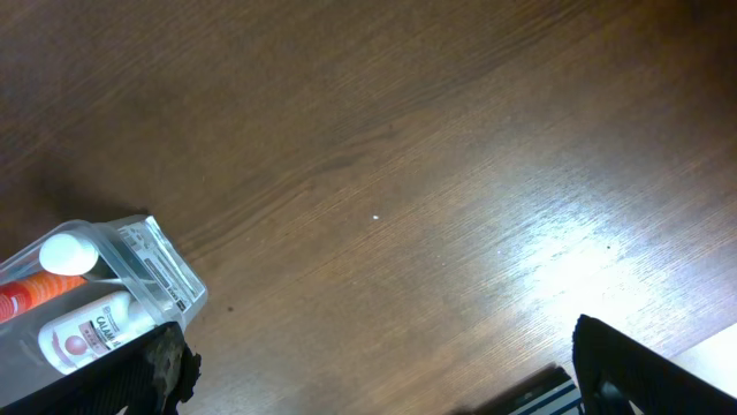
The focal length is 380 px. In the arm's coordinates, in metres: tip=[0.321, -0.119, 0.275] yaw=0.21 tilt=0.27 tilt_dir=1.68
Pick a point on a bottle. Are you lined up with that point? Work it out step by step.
Bottle: at (29, 292)
Where the gripper would land: (358, 195)
Gap right in the image ≈ -0.272 m
Gap up in the image ≈ -0.071 m
Image right, in the arm's axes = (cos(yaw), sin(yaw)) = (cos(0.21), sin(0.21)) = (0.978, 0.208)
Image up, in the arm's axes = (-sin(yaw), cos(yaw)) = (-0.208, 0.978)
Move = gap right × image right + gap up × image up = -0.272 × (0.978, 0.208) + (-0.071) × (-0.208, 0.978) = (-0.251, -0.126) m
New position = tip + move = (0.321, -0.119) + (-0.251, -0.126) = (0.070, -0.245) m
Length of the move = √((-0.251)² + (-0.126)²) = 0.281 m
Lined up (within 0.02 m)? 0.281 ≥ 0.02, so no
